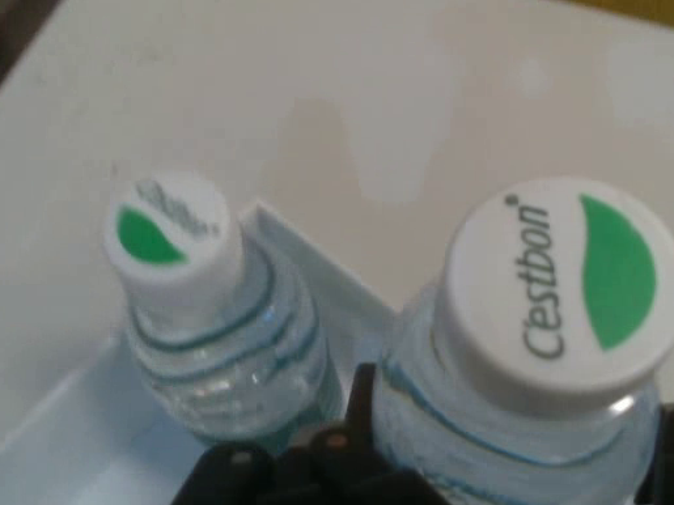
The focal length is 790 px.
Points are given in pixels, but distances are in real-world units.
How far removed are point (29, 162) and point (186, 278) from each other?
29.0 centimetres

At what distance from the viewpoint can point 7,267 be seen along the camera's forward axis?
416 millimetres

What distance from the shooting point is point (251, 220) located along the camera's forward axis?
0.34m

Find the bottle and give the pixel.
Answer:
(538,381)

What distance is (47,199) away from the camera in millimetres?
433

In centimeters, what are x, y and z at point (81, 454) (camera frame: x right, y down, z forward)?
(-10.8, 8.6, 33.6)

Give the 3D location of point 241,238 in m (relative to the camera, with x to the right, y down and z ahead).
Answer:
(-0.025, -0.004, 0.208)

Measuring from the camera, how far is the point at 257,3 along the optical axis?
48.3cm

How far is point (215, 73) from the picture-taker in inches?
18.18

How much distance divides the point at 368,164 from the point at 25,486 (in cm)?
22.7

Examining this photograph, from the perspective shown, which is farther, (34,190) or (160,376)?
(34,190)

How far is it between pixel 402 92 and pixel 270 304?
24.7cm

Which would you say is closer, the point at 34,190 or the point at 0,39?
the point at 34,190

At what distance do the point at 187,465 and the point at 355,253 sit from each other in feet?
0.43

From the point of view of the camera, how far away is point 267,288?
22.7 centimetres

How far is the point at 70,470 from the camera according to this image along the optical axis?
0.34 metres

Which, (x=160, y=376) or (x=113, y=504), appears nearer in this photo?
(x=160, y=376)

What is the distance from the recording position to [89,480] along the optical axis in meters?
0.35
